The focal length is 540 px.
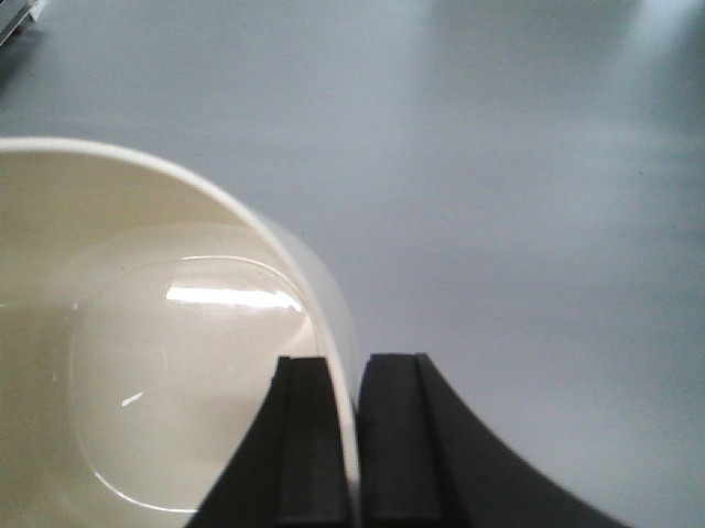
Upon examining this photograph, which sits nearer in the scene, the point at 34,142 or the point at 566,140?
the point at 34,142

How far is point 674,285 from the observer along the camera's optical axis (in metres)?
1.308

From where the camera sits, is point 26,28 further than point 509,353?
Yes

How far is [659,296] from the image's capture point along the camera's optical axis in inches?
50.79

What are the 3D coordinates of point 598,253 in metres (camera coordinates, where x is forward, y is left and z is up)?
(1.371, -0.609, -0.021)

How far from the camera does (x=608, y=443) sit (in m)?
1.070

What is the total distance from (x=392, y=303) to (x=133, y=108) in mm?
1065

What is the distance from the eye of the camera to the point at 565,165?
1.577 metres

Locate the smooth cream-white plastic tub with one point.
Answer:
[144, 364]

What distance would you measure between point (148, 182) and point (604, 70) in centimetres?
205.4

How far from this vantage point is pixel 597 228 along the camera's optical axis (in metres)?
1.424

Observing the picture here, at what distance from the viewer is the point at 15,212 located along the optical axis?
0.136m

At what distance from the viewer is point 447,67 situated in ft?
6.197

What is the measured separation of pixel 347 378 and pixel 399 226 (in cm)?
132.9

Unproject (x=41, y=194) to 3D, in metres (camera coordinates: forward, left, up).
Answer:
(0.135, 0.077, 0.012)

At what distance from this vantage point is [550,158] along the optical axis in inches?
62.75

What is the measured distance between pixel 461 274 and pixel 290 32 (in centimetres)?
121.0

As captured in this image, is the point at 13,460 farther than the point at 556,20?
No
